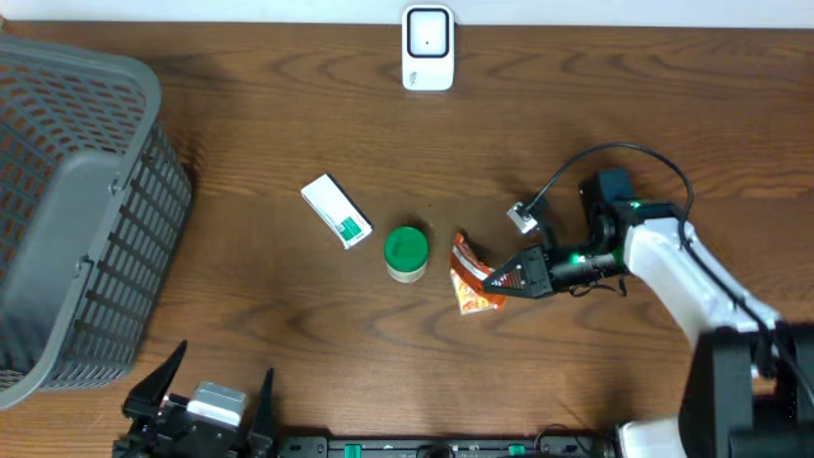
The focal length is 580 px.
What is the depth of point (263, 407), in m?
0.530
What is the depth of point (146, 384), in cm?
49.6
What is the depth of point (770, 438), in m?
0.443
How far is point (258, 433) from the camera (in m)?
0.508
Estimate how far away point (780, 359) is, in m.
0.475
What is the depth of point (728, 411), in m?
0.438
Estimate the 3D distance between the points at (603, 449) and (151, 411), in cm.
51.7
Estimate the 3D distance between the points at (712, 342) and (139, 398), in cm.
46.1
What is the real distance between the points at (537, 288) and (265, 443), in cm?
36.8
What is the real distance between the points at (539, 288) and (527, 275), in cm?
4.6
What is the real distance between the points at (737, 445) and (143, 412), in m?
0.481
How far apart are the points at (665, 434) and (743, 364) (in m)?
0.175
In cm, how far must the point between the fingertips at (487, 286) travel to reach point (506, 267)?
4.2
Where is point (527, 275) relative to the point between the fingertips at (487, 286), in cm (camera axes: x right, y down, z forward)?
4.6, -1.9, -3.8
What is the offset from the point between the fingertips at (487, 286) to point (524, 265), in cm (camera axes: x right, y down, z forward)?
4.4, -3.2, -3.5
